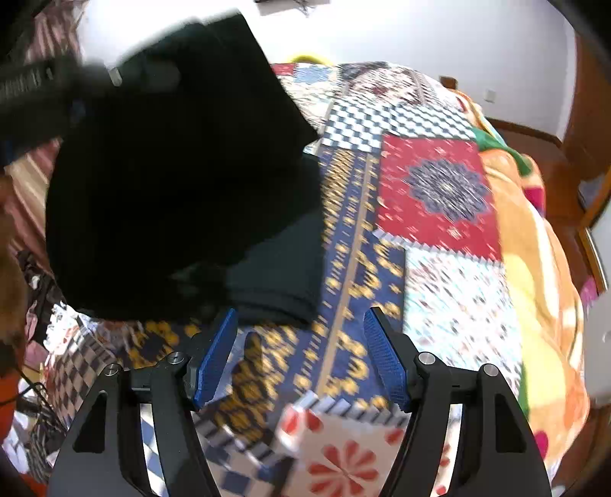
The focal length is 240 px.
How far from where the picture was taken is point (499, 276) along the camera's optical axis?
0.587ft

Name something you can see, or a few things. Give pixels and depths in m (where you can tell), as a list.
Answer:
- quilt (439, 199): 0.246 m
- pants (172, 172)
- orange blanket (535, 287)

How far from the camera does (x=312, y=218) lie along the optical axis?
0.202 meters

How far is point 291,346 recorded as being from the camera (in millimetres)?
137

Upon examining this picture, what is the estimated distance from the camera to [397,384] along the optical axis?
6.8 centimetres

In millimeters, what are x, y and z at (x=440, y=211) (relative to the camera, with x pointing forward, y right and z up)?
(237, 166, 49)

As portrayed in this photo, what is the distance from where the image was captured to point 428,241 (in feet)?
0.709

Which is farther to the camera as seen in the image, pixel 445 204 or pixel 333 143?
pixel 333 143

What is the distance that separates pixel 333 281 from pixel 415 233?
0.378 ft

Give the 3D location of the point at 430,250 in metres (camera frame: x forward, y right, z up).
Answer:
(0.209, 0.131, 0.004)

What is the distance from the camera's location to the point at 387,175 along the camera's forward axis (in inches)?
11.17

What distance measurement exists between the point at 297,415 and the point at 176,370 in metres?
0.078

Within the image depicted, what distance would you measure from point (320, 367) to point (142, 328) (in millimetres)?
131

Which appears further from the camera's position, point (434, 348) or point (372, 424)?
point (434, 348)

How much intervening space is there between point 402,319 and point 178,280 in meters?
0.169

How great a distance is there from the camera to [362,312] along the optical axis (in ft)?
0.526

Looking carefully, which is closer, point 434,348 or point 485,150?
point 434,348

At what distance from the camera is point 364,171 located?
0.937 feet
